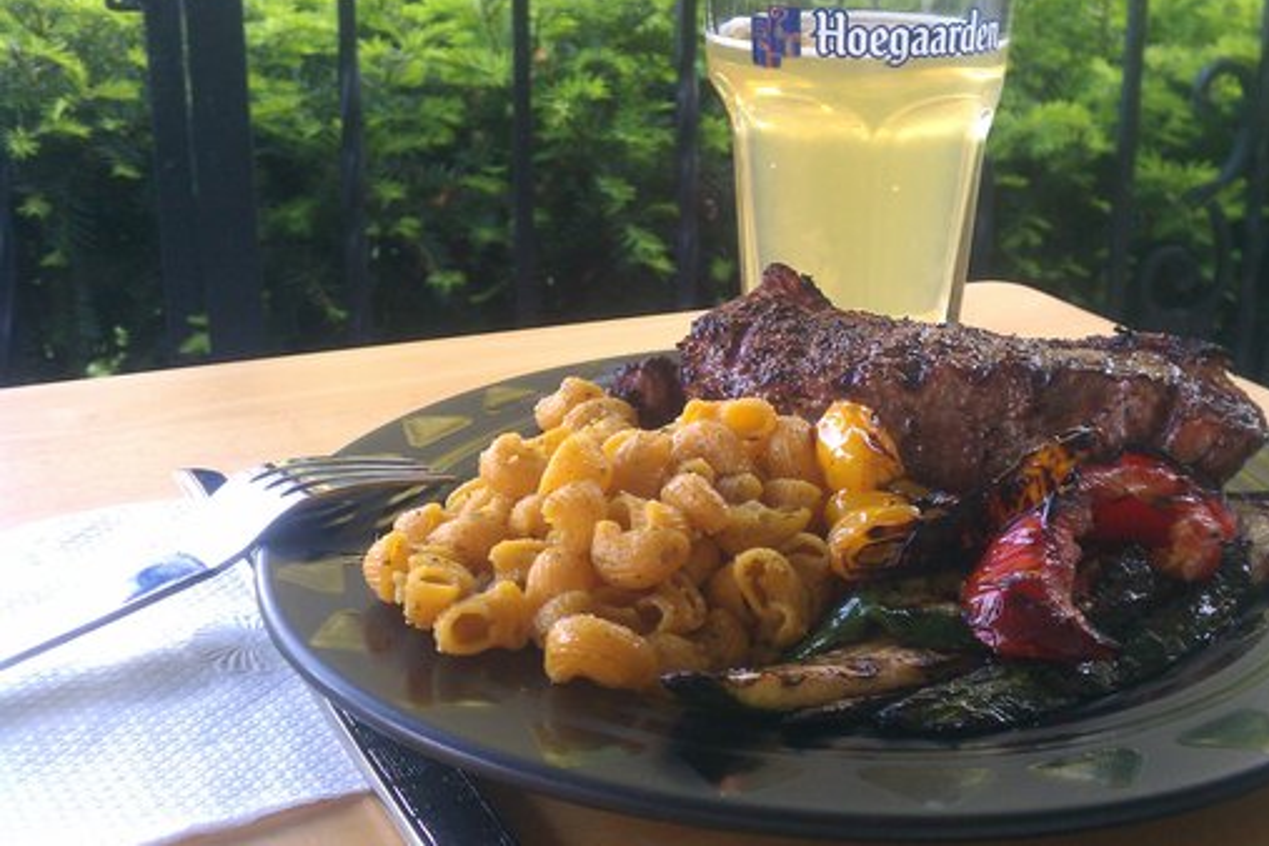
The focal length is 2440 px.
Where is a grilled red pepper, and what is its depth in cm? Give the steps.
Location: (1034, 586)
Opposite edges: (1027, 657), (1047, 496)
Size in the image = sqrt((1047 - 1027)^2 + (657 - 496)^2) = 162 px
Real size: about 3.5 cm
Distance = focal length * real size / size in the image = 2440 * 3.5 / 162 = 52.7 cm
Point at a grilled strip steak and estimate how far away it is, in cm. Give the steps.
Location: (969, 381)
Opposite edges: (679, 346), (1265, 426)
Size in the image = sqrt((1265 - 679)^2 + (426 - 346)^2) = 591 px
Real size: about 15.0 cm
Distance = focal length * real size / size in the image = 2440 * 15.0 / 591 = 61.9 cm
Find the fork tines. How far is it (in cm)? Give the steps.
Location: (344, 471)
Opposite edges: (251, 479), (444, 474)
Size in the image = sqrt((444 - 251)^2 + (479 - 474)^2) = 193 px
Real size: about 4.8 cm
Distance = focal length * real size / size in the image = 2440 * 4.8 / 193 = 60.7 cm
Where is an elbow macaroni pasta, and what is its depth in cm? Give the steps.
Location: (624, 539)
Opposite edges: (364, 569), (824, 519)
Size in the image = sqrt((824 - 364)^2 + (569 - 519)^2) = 463 px
Real size: about 10.5 cm
Distance = focal length * real size / size in the image = 2440 * 10.5 / 463 = 55.3 cm
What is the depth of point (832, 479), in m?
0.583
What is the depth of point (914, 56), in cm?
73.2
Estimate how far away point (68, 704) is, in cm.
54.3
